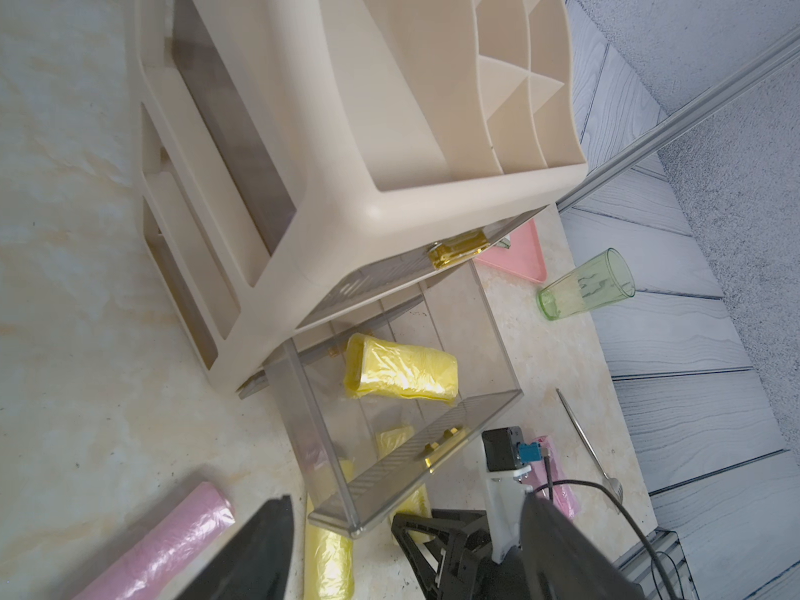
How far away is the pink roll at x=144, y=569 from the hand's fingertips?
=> 21.4 cm
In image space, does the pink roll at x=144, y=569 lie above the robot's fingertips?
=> no
